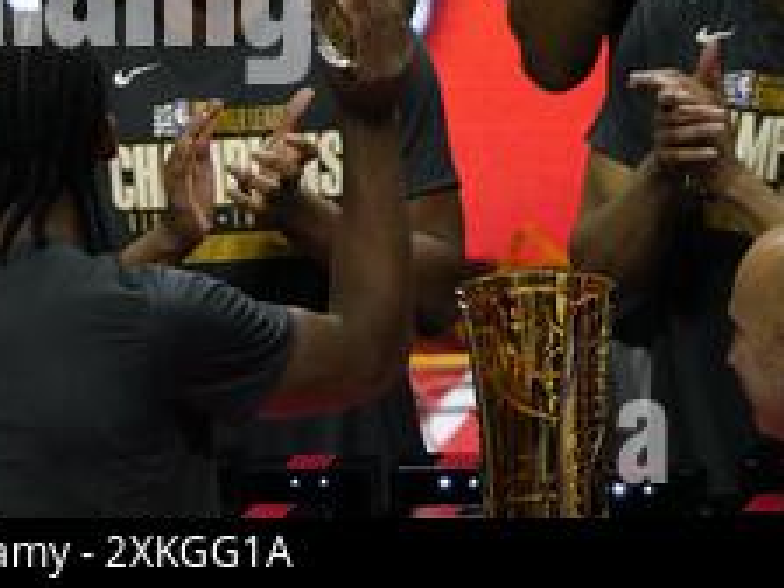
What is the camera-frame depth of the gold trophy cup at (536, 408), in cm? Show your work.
Opposite edges: (534, 267), (534, 519)
Real size across the line of sight ~ 31.4 cm
Size in the image = 519 - 267 = 252 px
Focal length ~ 6940 px
Distance = focal length * real size / size in the image = 6940 * 31.4 / 252 = 864.7 cm
